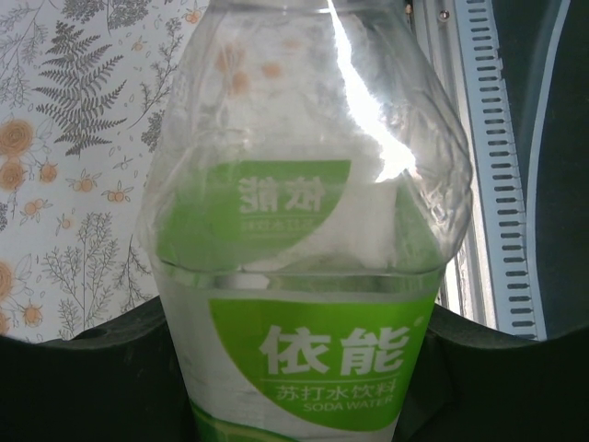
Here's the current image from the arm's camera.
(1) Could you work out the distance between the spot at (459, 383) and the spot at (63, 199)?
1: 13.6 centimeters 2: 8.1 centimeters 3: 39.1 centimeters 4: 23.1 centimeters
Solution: 3: 39.1 centimeters
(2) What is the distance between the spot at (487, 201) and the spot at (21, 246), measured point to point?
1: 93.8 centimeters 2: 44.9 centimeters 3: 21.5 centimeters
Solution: 2: 44.9 centimeters
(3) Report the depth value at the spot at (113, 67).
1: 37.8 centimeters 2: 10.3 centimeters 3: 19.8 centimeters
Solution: 1: 37.8 centimeters
